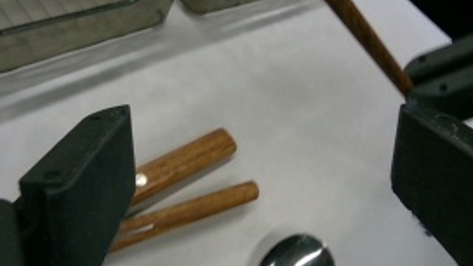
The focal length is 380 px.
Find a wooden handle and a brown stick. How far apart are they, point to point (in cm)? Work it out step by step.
Wooden handle: pixel (348, 16), depth ≈ 11.5 cm
Brown stick: pixel (164, 172), depth ≈ 17.8 cm
Difference across the image ≈ 9.0 cm
Depth difference = 17.8 - 11.5 = 6.3 cm
Straight-line distance = sqrt(difference across the image^2 + depth difference^2) = sqrt(9.0^2 + 6.3^2) = 11.0 cm
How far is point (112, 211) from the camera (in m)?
0.086
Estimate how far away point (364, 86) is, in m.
0.317
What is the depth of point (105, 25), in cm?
20.7
